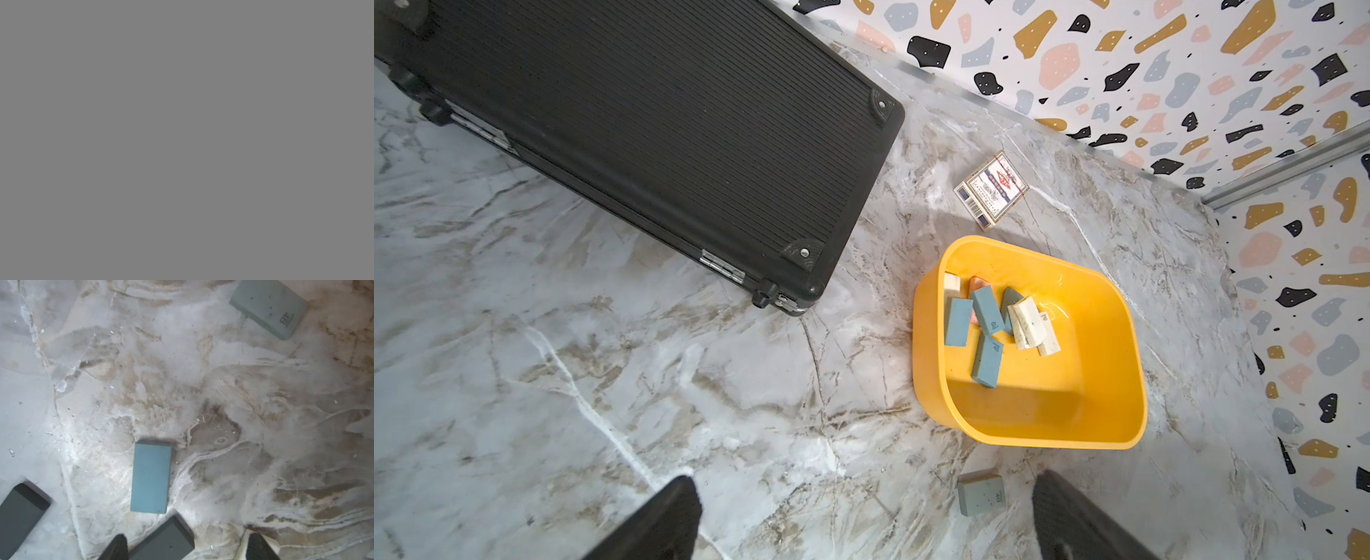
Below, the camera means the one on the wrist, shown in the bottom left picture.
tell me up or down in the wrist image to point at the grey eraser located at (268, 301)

Up

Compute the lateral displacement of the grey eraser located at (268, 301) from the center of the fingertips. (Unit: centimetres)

Right 4.9 centimeters

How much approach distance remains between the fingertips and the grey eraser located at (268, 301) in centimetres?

9.6 centimeters

